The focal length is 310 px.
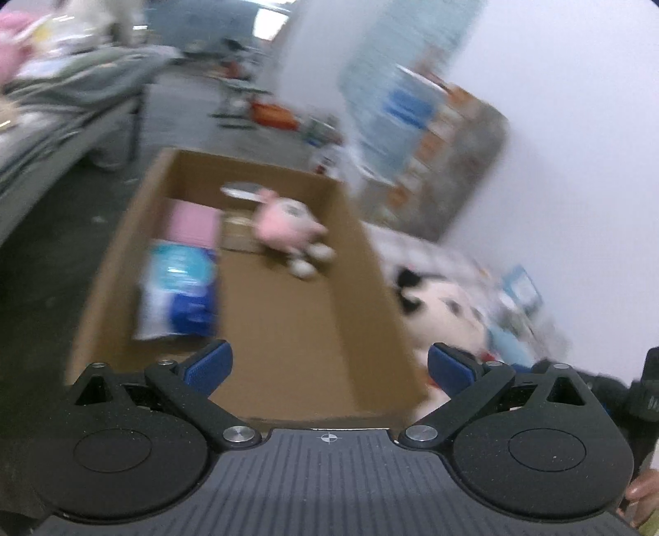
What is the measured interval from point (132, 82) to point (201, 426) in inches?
40.29

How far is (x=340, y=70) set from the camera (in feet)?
6.832

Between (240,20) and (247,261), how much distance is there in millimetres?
3570

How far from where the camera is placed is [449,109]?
28.64 inches

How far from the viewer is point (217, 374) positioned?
0.356 ft

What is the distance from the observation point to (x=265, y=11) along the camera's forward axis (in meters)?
2.475

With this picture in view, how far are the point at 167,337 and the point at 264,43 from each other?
3510 millimetres

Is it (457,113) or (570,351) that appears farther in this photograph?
(457,113)

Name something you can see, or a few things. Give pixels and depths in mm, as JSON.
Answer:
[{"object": "gold packet", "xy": [237, 231], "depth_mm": 434}, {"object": "cardboard box", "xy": [297, 330], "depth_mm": 387}, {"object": "pink doll", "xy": [284, 225], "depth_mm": 424}]

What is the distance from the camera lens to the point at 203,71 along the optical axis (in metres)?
2.699

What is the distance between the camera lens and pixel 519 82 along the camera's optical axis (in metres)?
0.705

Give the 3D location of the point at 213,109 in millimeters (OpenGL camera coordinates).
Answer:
(-875, 1203, -1949)

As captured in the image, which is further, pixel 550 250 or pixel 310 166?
pixel 310 166

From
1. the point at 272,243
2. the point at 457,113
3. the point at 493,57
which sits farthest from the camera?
the point at 493,57

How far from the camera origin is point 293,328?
38.6 cm

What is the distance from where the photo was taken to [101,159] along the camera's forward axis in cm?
100.9

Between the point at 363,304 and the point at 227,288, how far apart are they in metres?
0.177

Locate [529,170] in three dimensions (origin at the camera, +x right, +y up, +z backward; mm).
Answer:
(541, 278, -684)
